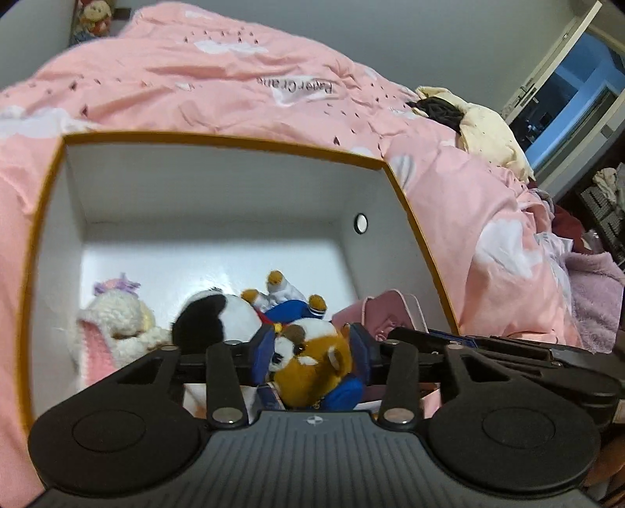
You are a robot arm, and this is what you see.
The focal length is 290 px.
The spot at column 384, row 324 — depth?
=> ~0.197 meters.
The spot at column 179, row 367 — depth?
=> ~0.085 meters.
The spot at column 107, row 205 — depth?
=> ~0.208 meters.
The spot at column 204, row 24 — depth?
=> ~0.586 meters.
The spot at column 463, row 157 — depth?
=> ~0.434 meters.
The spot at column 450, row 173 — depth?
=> ~0.396 meters.
